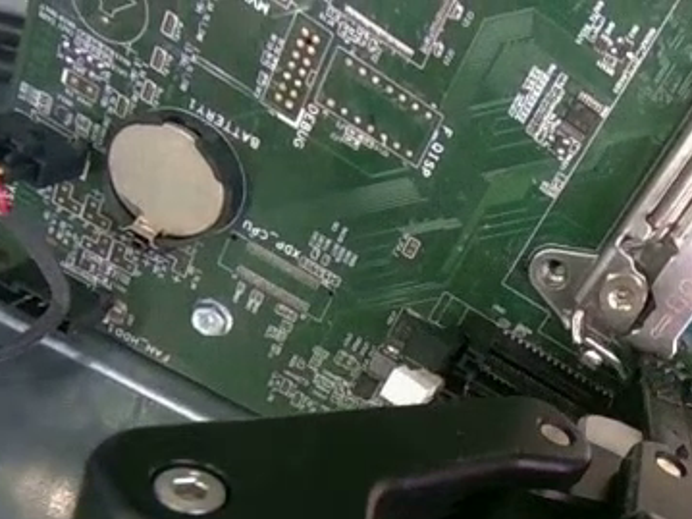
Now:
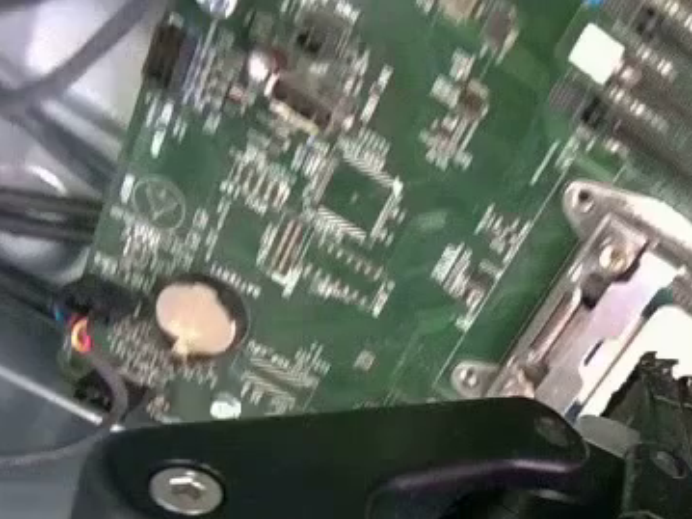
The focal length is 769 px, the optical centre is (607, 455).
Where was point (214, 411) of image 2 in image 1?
[197, 323]
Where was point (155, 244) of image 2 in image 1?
[107, 65]
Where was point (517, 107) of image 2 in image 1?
out of view
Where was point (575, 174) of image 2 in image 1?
out of view
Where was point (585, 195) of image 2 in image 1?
out of view
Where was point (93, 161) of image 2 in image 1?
out of view
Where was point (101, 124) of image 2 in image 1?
out of view
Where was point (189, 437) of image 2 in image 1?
on the gripper
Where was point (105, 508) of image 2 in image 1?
on the gripper
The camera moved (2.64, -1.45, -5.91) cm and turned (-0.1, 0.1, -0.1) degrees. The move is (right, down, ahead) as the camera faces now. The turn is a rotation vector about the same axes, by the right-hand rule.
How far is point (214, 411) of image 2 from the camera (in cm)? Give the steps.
Match in image 1: (197, 323)
Lens distortion: small
With the camera's turn undone = (197, 323) rotated by (0.1, -0.1, 0.1) degrees = (195, 321)
Shift in y = 321 - 411 = -90 px
Pixels from centre = 321 - 455 = -134 px
Depth = (focal length * move down - pixels from centre * move ahead) / shift = (769 * (-1.45) - (-134) * (-5.91)) / (-90) = (-1115.05 - 791.94) / (-90) = -1906.99 / (-90) = 21.2 cm
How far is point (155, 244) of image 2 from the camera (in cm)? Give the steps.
Match in image 1: (107, 65)
Lens distortion: too large to triangulate
Depth ≈ 18.8 cm
